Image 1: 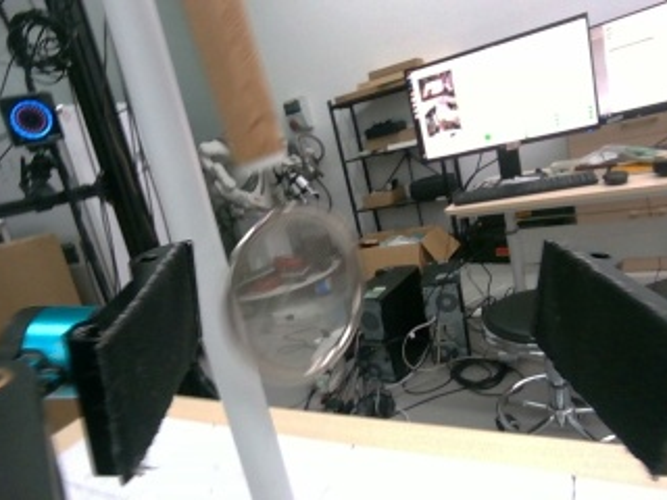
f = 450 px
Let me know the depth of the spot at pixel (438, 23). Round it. 2.7 m.
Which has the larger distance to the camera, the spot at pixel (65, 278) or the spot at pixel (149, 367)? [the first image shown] The spot at pixel (65, 278).
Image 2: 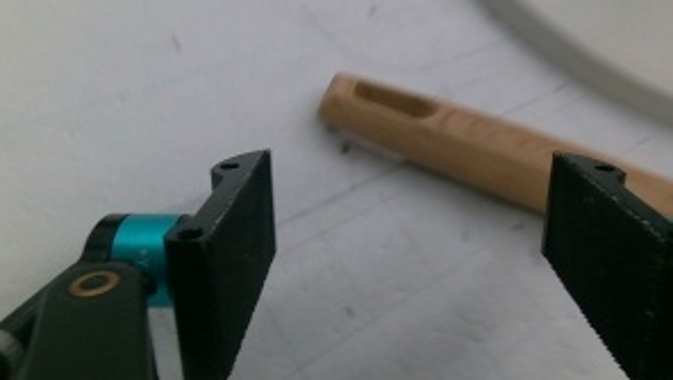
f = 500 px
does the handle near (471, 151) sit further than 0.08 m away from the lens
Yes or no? Yes.
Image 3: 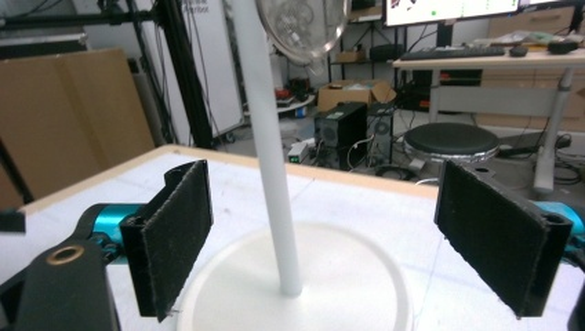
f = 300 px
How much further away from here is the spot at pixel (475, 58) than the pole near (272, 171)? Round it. 1.0 m.
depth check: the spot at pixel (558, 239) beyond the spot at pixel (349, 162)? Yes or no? No.
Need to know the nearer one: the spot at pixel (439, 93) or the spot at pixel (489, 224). The spot at pixel (489, 224).
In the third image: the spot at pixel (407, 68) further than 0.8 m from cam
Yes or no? Yes.
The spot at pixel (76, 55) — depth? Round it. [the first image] 1.2 m.
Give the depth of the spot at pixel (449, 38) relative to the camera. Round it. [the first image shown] 2.7 m.
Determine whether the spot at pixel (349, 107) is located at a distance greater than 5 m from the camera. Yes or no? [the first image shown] No.
